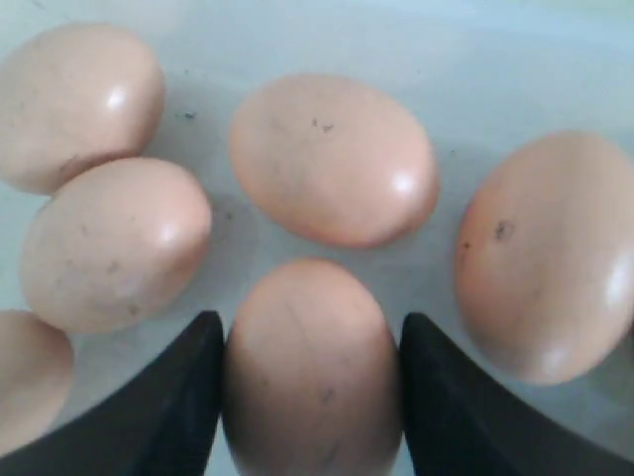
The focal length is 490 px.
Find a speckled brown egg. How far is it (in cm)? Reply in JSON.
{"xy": [117, 242], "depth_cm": 11.5}
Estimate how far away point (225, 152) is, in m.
0.165
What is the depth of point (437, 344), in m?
0.100
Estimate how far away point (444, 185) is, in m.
0.147
